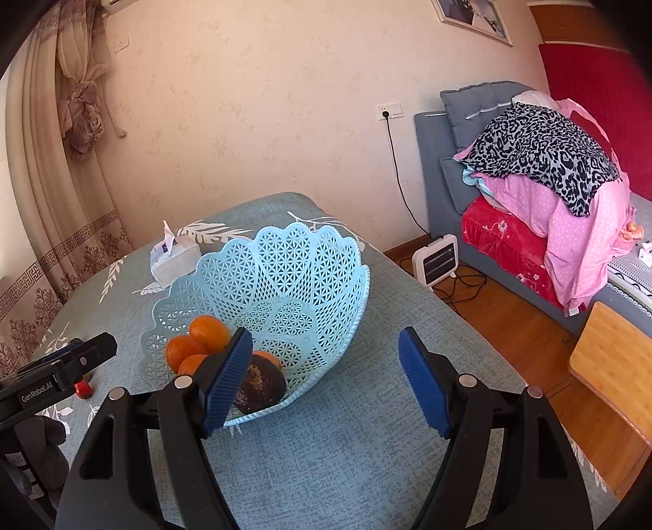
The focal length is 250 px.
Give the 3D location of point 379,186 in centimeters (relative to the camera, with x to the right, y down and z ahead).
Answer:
(31.8, -46.1, 134.8)

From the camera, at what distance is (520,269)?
0.896 m

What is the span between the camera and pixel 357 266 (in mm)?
192

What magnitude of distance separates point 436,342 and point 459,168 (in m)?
1.307

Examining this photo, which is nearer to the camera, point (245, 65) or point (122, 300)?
point (122, 300)

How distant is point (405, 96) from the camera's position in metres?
1.152

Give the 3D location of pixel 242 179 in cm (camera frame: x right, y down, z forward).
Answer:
(-38.4, -41.9, 110.7)

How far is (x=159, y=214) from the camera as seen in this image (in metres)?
1.026

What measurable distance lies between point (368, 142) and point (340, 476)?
1387 millimetres

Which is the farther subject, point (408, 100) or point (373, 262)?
point (408, 100)

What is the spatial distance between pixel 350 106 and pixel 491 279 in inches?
47.35

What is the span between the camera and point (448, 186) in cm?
122.5

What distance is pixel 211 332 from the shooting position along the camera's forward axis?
20.1 cm

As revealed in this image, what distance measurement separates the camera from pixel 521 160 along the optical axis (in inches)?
30.34

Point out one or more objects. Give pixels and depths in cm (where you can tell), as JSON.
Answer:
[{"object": "dark brown fruit", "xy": [260, 383], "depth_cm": 13.0}, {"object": "tissue box", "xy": [173, 261], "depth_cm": 36.1}, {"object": "wooden board", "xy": [611, 367]}, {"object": "small white heater", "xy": [437, 261], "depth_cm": 121.8}, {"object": "light blue lattice basket", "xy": [285, 265], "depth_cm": 27.2}]

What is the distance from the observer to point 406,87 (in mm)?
1128

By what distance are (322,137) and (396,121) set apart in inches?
18.09
